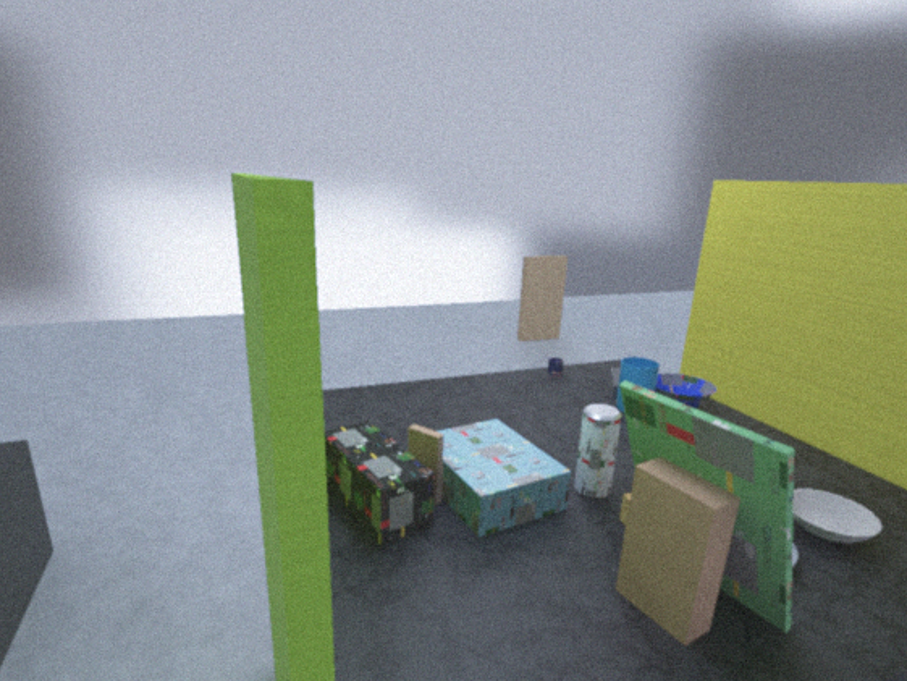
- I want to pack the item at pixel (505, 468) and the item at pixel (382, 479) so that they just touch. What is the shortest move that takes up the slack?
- About 43 mm.
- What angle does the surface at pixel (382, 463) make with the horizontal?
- About 0 deg.
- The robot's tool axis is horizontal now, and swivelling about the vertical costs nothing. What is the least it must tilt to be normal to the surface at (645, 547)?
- About 0 deg.
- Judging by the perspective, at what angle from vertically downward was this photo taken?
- About 74 deg.
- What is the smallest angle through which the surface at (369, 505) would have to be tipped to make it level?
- About 90 deg.
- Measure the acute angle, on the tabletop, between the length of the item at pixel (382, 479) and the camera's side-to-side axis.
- About 55 deg.
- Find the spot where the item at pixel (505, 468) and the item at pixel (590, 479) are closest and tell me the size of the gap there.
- About 42 mm.
